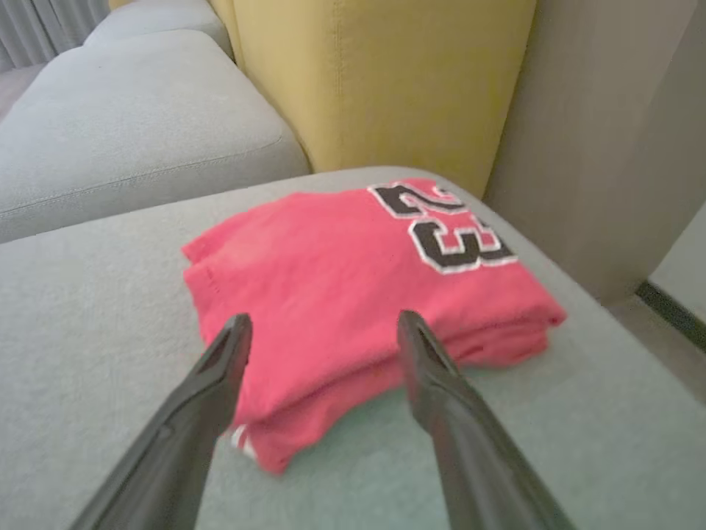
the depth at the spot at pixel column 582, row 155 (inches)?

21.1

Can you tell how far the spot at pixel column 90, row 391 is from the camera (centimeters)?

19.6

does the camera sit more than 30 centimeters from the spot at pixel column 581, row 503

no

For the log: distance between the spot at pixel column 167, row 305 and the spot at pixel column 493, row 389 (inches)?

8.8

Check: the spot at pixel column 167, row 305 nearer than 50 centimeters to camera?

yes

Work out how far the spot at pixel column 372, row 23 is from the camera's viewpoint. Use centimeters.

45.2

